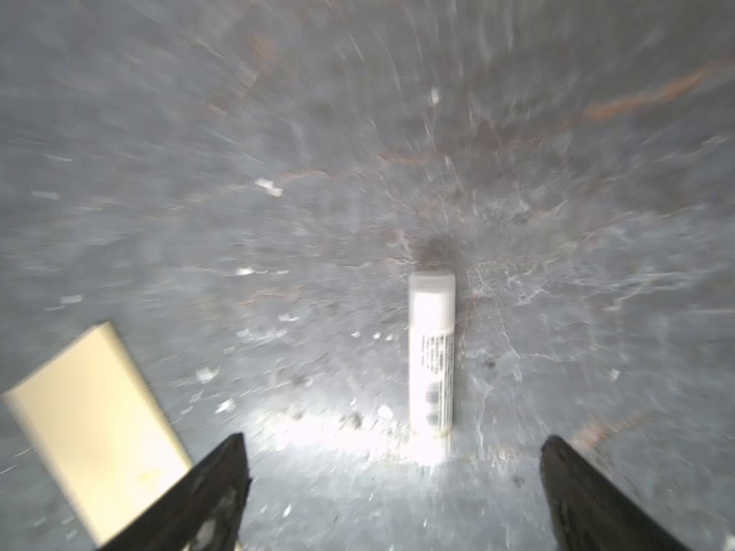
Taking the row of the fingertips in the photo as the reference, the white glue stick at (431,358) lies above it.
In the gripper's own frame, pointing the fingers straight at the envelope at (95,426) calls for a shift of 8.7 inches left and 4.6 inches down.
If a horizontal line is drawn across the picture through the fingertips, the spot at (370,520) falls below it.
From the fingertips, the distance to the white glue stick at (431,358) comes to 3.0 inches.
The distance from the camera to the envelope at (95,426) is 9.3 inches.
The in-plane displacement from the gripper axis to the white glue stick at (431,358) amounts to 0.8 inches right and 1.1 inches down.
